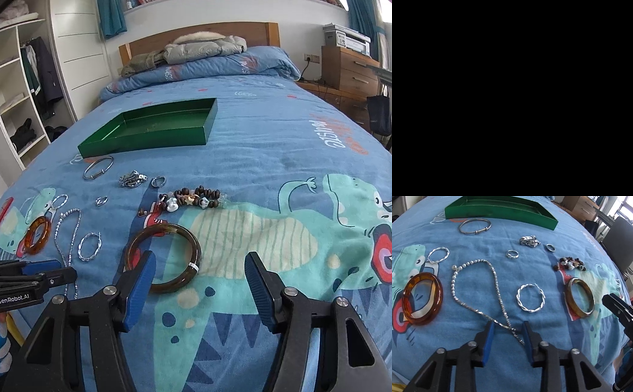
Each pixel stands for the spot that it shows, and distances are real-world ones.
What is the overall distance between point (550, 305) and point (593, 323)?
0.104 meters

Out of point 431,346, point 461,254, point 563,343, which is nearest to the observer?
point 431,346

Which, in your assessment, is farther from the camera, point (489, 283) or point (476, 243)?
point (476, 243)

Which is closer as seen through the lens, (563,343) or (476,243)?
(563,343)

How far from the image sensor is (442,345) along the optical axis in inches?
3.65

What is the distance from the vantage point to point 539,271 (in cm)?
16.1

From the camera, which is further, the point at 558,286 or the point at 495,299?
the point at 558,286

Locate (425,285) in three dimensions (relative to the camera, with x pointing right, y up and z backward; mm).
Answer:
(-127, 14, -118)

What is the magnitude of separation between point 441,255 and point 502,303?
0.131m

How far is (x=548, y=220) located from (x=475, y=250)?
213 millimetres

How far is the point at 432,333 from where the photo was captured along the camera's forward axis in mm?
96

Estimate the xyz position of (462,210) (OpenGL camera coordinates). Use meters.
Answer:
(-0.118, 0.203, -0.176)

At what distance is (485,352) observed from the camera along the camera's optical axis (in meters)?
0.069

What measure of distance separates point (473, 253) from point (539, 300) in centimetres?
12.4

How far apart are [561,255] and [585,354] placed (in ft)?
0.643

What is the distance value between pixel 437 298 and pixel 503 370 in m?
0.116

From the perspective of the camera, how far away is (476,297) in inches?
4.99

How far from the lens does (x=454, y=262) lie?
5.53 inches

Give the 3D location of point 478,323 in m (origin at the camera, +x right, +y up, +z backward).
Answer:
(-0.039, -0.034, -0.114)

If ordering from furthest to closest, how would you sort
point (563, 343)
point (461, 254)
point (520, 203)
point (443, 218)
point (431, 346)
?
point (520, 203) > point (443, 218) > point (461, 254) > point (563, 343) > point (431, 346)

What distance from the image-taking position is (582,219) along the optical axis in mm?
1190

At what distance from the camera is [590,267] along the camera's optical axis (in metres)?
0.217

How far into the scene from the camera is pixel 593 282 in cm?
19.5
